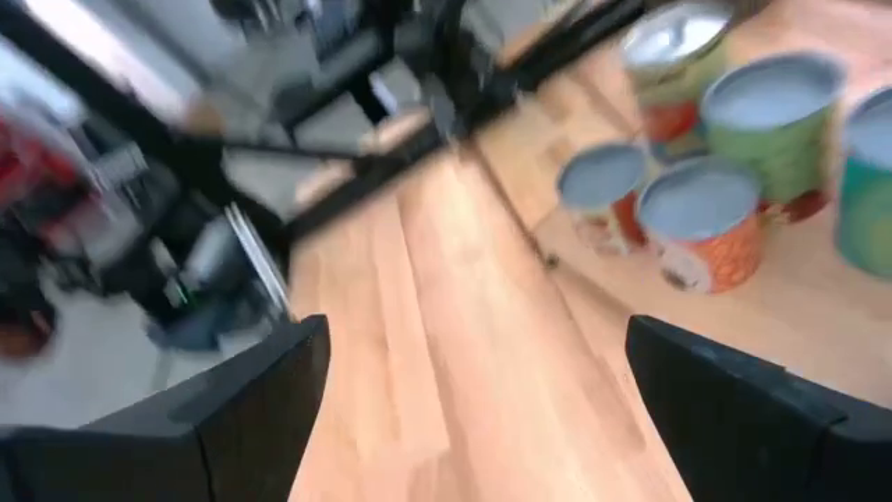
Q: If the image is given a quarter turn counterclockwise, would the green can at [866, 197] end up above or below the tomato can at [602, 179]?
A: above
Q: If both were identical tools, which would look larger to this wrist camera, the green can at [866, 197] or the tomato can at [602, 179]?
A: the green can
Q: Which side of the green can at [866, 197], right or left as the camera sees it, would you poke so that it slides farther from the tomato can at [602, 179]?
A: left
